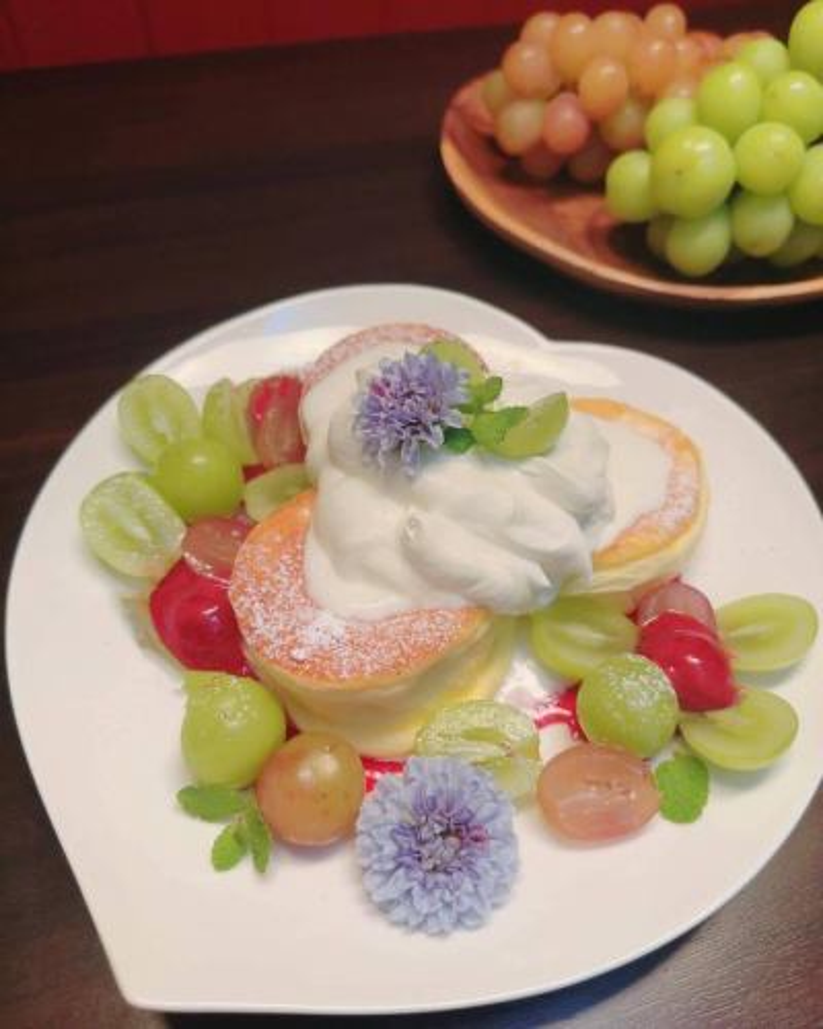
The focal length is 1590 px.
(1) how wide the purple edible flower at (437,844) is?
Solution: 4.8 cm
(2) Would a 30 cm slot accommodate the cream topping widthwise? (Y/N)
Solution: Y
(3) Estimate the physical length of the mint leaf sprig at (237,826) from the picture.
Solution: 3.1 cm
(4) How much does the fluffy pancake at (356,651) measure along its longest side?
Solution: 8.3 cm
